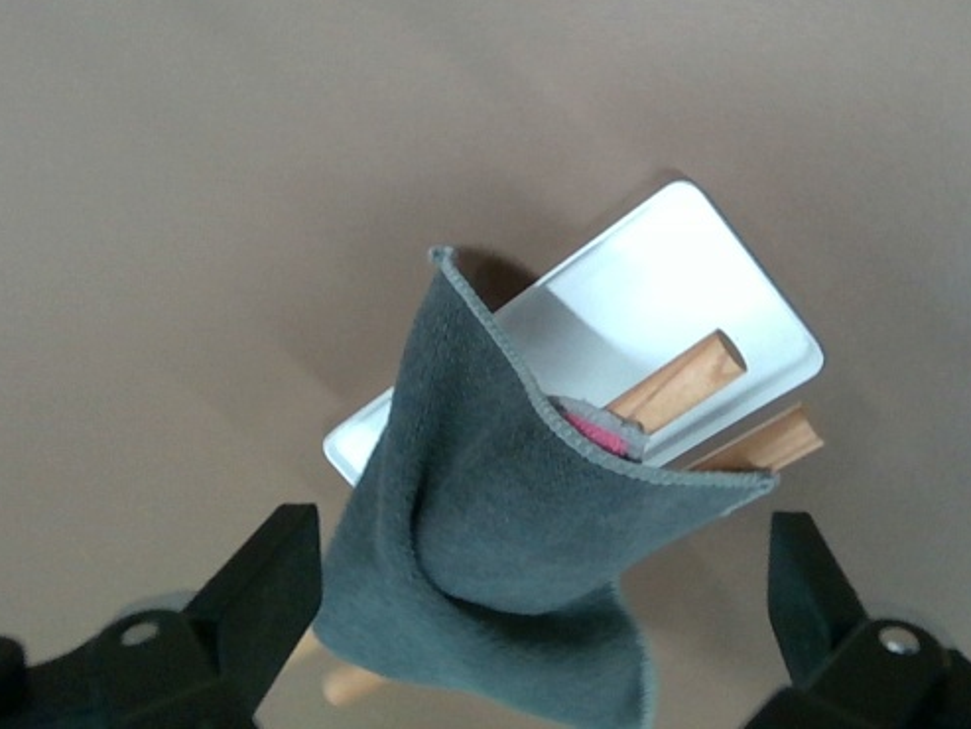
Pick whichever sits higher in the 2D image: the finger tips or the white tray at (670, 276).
The white tray at (670, 276)

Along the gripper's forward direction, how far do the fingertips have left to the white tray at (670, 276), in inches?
7.2 inches

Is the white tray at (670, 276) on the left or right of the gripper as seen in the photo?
Right

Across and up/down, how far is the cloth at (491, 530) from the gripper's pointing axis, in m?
Left: 0.022 meters / down: 0.026 meters

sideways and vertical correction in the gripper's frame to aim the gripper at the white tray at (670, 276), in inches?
Right: 1.7 inches / up: 1.6 inches

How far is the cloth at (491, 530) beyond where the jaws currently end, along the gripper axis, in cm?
6.9 centimeters

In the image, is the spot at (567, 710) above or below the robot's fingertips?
Below

